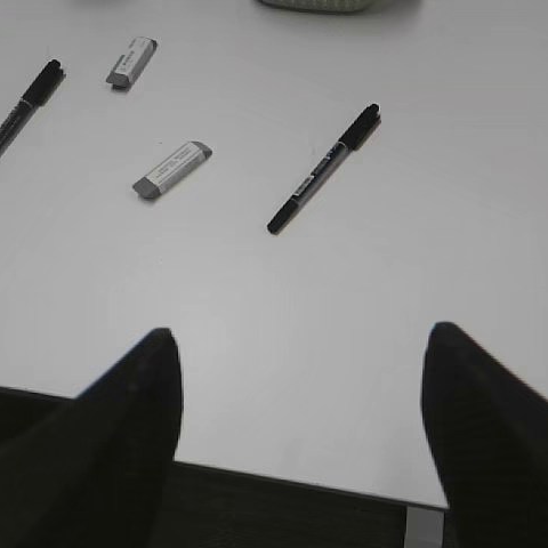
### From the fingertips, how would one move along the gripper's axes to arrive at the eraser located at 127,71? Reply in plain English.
Relative to the gripper's fingertips, the eraser located at 127,71 is positioned 13.7 cm to the left, 1.9 cm up and 38.0 cm forward.

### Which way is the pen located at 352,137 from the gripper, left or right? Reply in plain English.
Aligning the TCP with the pen located at 352,137 requires a shift to the right.

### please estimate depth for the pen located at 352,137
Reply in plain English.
The pen located at 352,137 appears at a camera distance of 42.2 cm.

